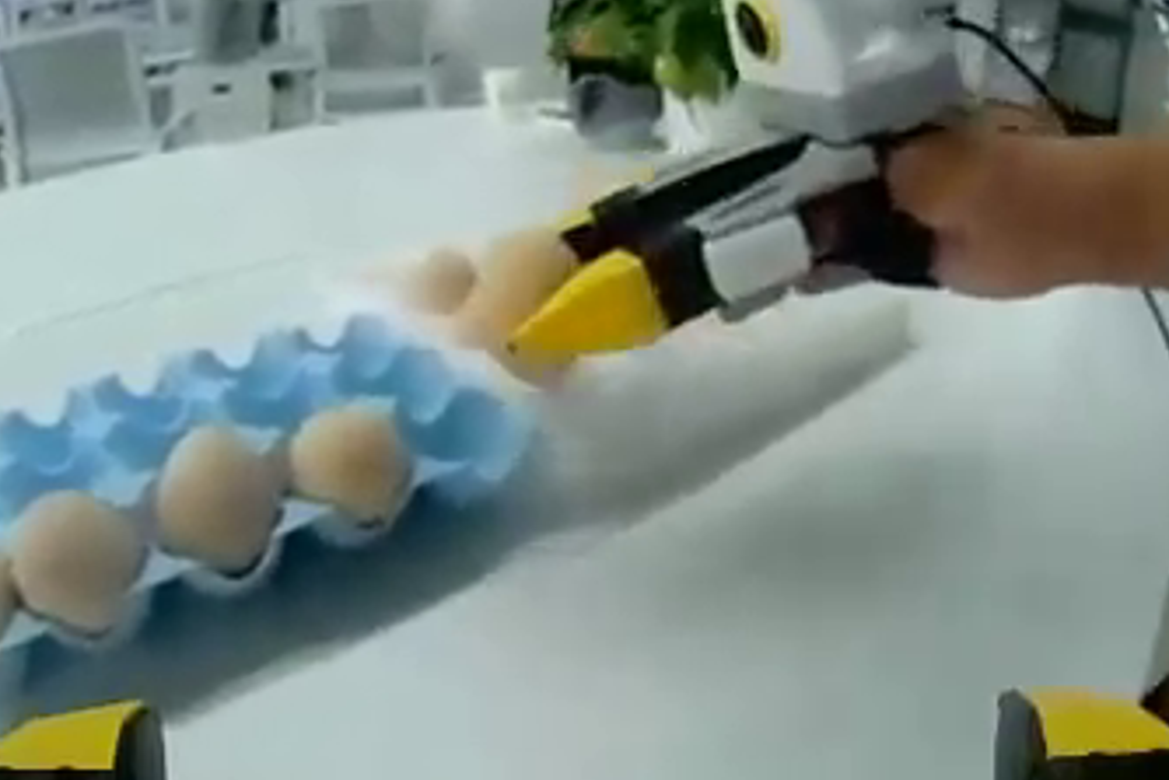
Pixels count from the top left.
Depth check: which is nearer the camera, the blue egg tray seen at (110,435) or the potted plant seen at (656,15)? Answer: the blue egg tray
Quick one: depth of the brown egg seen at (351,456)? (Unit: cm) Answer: 22.4 centimeters
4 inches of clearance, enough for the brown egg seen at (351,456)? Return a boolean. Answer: true
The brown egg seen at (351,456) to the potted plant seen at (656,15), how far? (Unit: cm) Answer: 73.0 centimeters
